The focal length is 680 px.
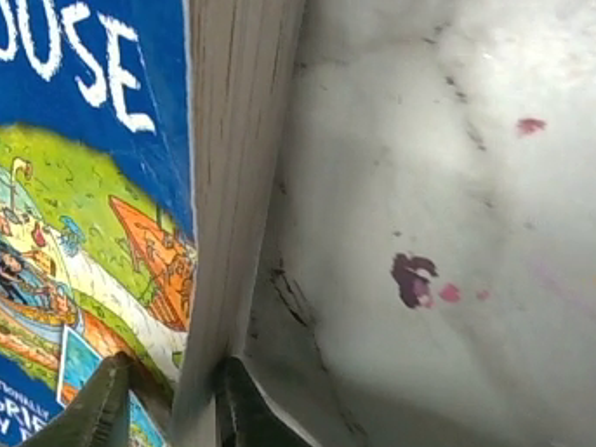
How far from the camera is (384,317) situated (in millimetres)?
109

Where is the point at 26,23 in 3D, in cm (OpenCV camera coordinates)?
(-4.5, -3.3, 11.0)

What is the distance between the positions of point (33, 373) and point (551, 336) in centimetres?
13.5

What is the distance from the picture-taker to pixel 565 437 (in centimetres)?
8.8

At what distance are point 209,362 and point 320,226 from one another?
3.9cm

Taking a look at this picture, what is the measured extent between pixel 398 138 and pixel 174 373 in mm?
70

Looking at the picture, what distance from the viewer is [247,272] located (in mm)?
128

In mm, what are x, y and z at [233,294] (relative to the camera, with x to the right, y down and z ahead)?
(-12, 13, 127)

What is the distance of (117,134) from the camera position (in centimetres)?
11.2

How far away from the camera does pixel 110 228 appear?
12.5cm

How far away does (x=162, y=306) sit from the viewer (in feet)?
0.416

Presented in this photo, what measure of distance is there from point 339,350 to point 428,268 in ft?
0.101

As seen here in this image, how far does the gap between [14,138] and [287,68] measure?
5.8 cm

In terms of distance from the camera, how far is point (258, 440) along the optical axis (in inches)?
3.67

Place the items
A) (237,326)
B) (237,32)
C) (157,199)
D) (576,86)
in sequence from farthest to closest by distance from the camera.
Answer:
(237,326) > (157,199) > (237,32) > (576,86)

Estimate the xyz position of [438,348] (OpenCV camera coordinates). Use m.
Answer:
(0.020, 0.018, 0.101)

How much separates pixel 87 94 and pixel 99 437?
0.182 feet

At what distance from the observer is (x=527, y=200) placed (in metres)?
0.082

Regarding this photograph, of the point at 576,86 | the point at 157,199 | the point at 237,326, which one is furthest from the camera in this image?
the point at 237,326

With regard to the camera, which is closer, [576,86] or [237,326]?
[576,86]

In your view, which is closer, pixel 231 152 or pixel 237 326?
pixel 231 152

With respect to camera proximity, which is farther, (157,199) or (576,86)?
(157,199)

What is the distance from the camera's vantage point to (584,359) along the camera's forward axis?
82 millimetres
